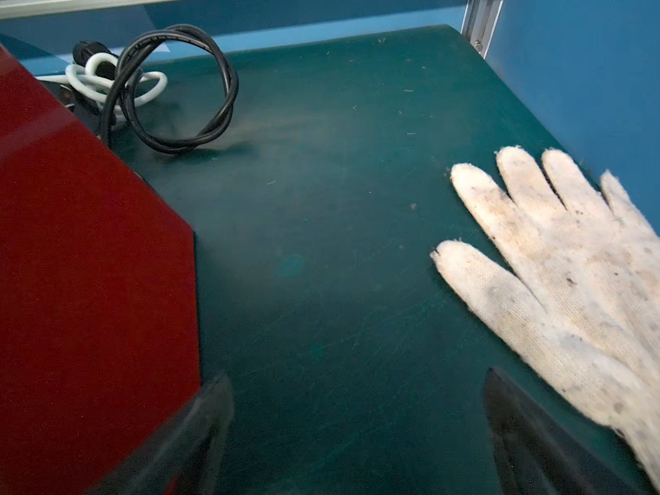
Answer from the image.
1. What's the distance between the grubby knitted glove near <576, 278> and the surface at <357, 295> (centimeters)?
Around 14.1 cm.
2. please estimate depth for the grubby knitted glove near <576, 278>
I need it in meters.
Close to 0.167 m.
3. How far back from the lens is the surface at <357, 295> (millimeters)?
Around 182 mm.
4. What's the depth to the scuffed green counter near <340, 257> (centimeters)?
19.7 cm.
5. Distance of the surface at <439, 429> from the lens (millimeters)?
140 mm.
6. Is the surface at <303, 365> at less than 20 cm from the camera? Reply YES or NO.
YES.
